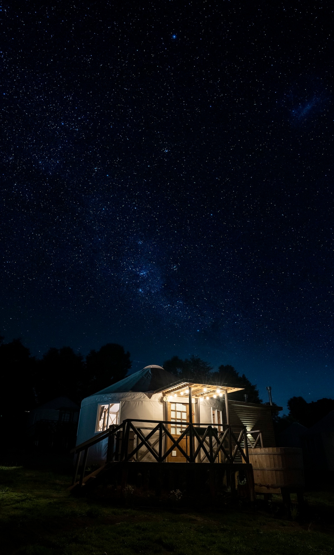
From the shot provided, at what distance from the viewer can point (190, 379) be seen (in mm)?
11023

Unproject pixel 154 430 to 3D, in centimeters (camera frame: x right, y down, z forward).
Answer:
(-38, 461, 984)

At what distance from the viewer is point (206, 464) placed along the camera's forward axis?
9.30 m

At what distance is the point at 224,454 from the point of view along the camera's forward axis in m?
9.88

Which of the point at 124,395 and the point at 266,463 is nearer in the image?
the point at 266,463

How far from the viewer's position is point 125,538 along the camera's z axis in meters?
5.15

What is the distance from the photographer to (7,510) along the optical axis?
643 centimetres

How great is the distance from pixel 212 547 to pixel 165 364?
1612 inches

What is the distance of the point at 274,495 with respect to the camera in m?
11.7

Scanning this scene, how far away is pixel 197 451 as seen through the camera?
30.6 feet

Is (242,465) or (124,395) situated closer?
(242,465)

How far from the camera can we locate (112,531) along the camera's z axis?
5.44m

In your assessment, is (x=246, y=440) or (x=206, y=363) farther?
(x=206, y=363)

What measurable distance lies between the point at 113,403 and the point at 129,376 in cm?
313

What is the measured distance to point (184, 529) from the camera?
5.93 m

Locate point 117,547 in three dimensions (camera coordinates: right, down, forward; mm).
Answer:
(-720, 3920, 4715)

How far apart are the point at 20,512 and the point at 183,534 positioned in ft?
10.4

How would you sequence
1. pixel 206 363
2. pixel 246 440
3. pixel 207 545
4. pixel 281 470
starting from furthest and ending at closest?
pixel 206 363
pixel 246 440
pixel 281 470
pixel 207 545

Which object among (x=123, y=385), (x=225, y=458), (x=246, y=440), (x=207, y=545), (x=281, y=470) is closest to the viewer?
(x=207, y=545)

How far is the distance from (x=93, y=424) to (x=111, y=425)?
14.5 ft

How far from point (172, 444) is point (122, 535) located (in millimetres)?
7412

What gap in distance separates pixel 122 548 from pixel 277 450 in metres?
5.22

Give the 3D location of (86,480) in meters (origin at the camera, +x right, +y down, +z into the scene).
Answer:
(-2.25, 5.70, 9.14)
